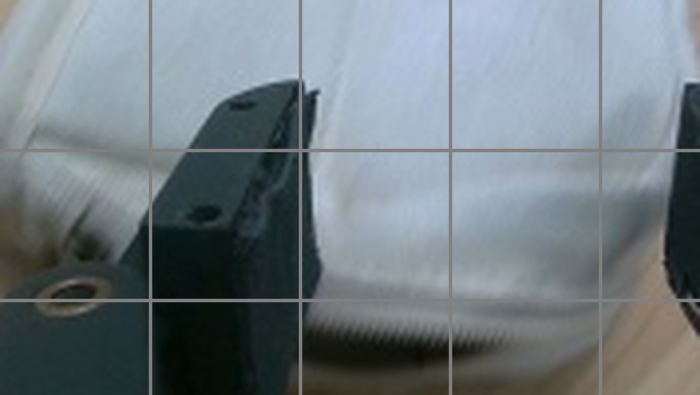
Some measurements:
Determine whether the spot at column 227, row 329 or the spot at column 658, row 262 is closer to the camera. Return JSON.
{"estimate": "spot at column 227, row 329"}
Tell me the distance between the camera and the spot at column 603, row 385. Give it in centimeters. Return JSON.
{"estimate_cm": 15.0}
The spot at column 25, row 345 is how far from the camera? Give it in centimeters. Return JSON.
{"estimate_cm": 7.2}
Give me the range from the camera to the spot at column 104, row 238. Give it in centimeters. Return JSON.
{"estimate_cm": 14.7}
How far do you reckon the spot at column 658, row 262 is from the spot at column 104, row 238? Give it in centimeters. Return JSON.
{"estimate_cm": 10.2}
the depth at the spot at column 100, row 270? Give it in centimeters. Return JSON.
{"estimate_cm": 8.0}
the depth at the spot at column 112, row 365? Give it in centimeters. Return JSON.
{"estimate_cm": 6.8}
